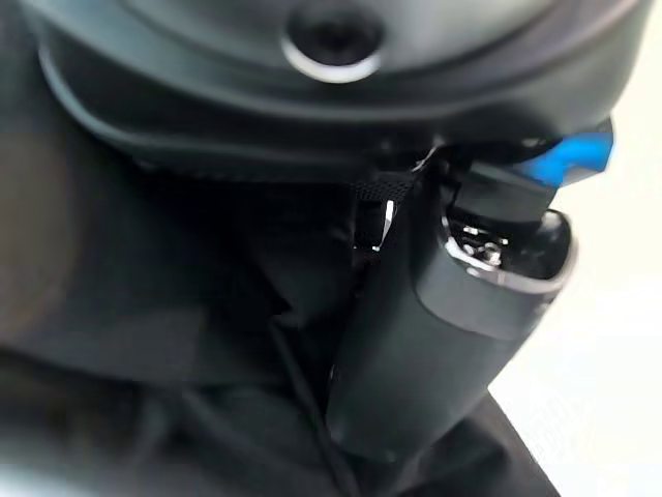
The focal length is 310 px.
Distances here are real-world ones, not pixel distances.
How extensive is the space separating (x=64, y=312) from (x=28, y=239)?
0.68 inches

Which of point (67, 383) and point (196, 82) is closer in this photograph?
point (196, 82)

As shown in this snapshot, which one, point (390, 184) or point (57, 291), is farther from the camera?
point (390, 184)

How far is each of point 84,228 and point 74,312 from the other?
0.063 ft

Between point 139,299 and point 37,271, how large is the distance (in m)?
0.019

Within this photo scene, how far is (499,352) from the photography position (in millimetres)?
61

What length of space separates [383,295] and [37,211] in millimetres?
71

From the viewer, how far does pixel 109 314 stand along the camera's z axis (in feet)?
0.241

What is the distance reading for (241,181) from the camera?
8.2 centimetres

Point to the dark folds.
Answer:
(155, 341)

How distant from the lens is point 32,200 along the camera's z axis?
0.199ft

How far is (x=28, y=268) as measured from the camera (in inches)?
2.47

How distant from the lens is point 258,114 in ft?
0.161

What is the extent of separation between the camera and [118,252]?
0.073 m

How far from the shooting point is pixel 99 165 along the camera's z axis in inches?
2.66

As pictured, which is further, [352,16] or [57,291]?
[57,291]

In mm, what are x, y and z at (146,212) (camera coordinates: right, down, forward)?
(-48, -11, 75)

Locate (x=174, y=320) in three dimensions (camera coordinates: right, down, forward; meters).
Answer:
(-0.044, 0.015, 0.080)
